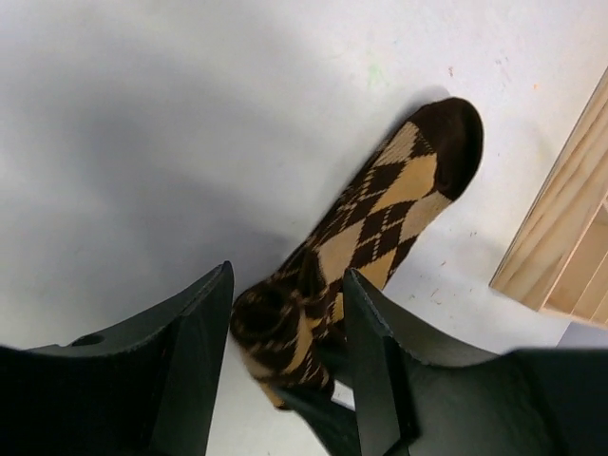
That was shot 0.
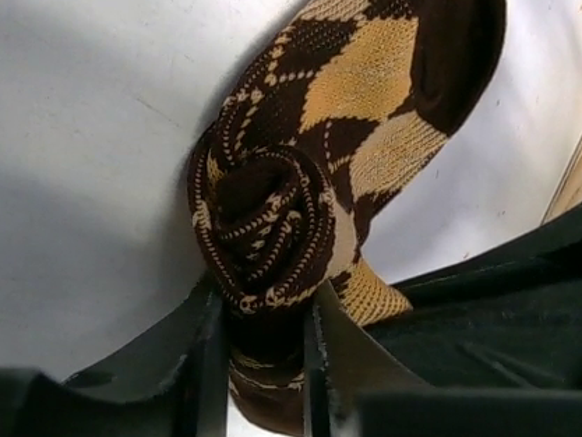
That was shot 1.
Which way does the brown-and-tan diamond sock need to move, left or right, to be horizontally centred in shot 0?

Left

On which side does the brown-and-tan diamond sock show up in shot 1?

Right

